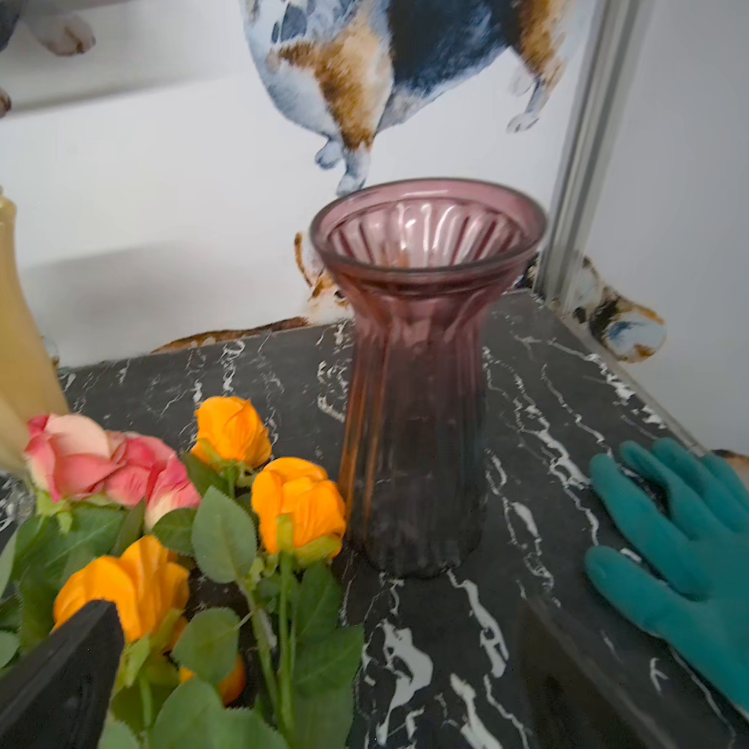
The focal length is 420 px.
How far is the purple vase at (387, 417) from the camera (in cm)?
23.3
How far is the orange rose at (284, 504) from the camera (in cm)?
29.2
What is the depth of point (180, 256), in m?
0.493
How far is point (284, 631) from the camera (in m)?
0.240
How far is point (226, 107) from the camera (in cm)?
41.3
